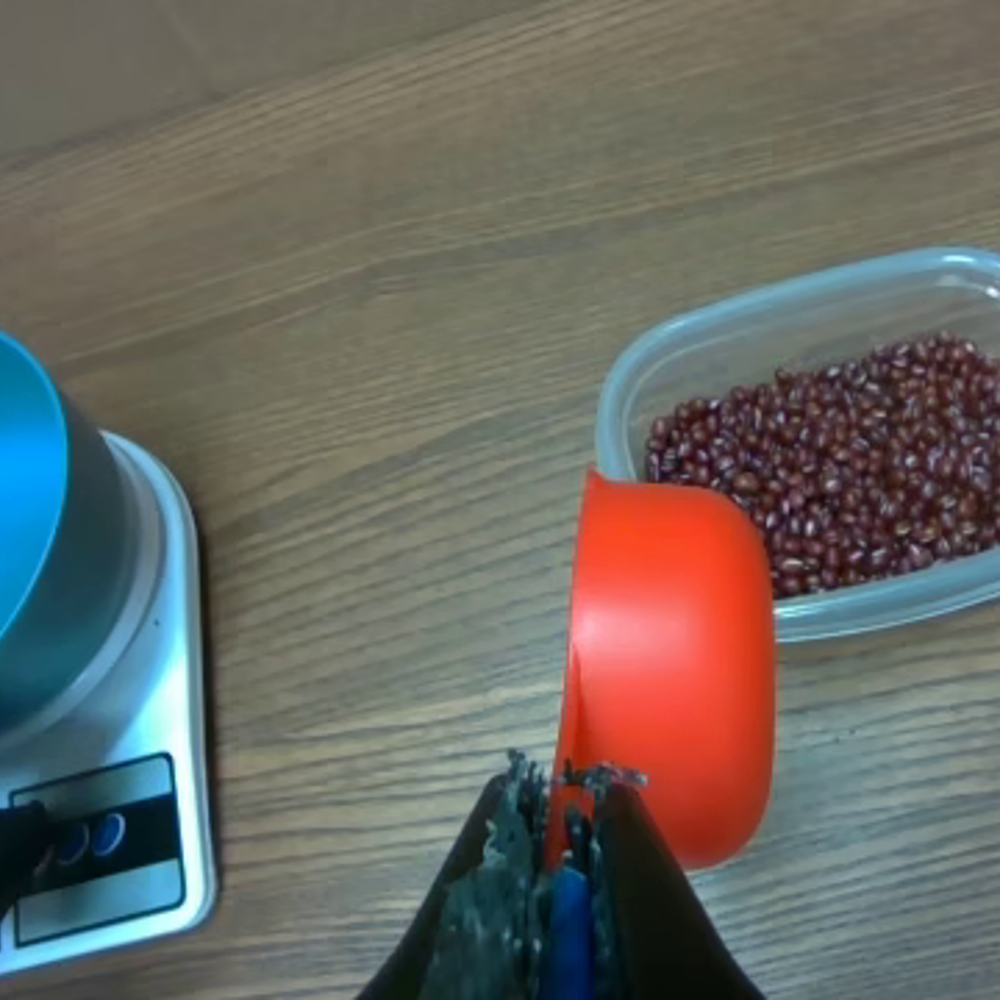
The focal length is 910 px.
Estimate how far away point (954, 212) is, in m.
0.396
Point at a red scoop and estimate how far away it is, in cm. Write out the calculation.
Pixel: (670, 668)
Edges: (568, 667), (776, 688)
Span in pixels = √((776 − 568)² + (688 − 667)²) = 209 px
True span ≈ 2.9 cm
Depth = focal length × true span / span in pixels = 910 × 2.9 / 209 = 12.6 cm
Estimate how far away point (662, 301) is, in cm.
40.4
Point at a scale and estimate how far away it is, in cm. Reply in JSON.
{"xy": [184, 640], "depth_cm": 35.4}
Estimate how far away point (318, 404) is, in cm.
41.5
